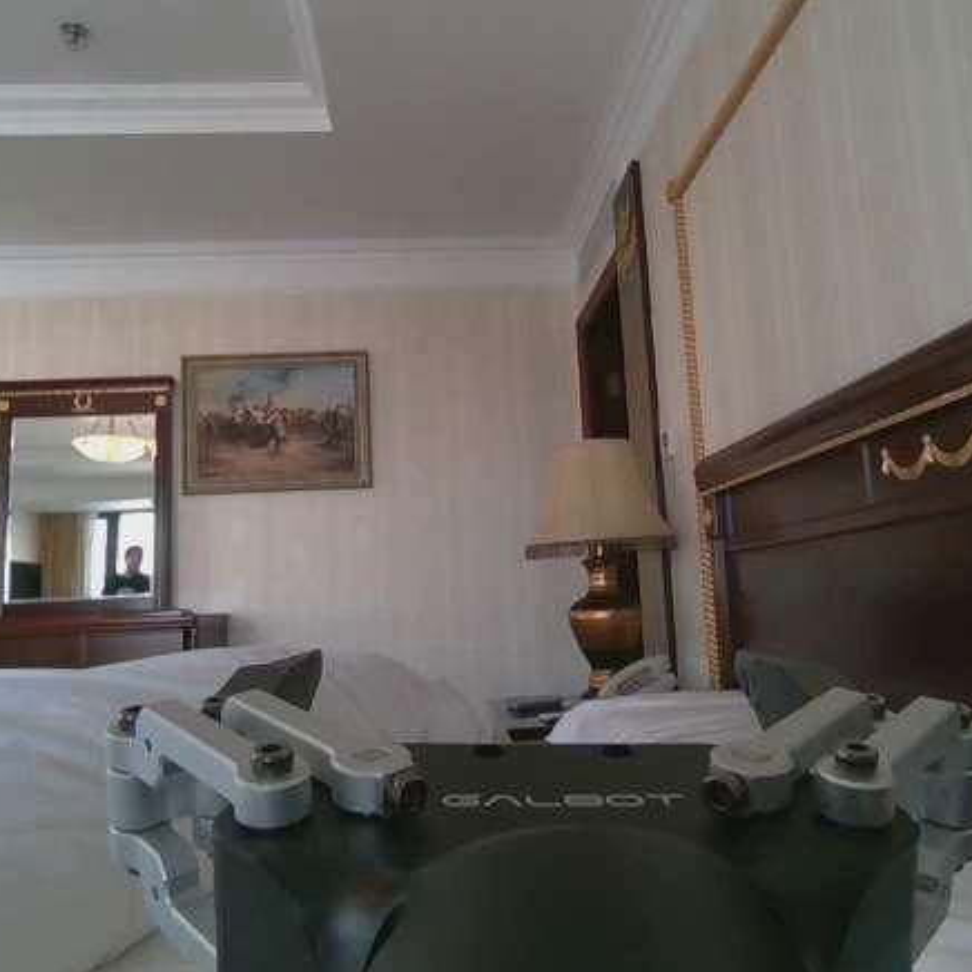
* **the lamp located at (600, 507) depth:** 7.7 feet
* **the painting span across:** 2.5 feet
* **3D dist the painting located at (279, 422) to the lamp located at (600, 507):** 6.1 feet
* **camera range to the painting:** 12.3 feet
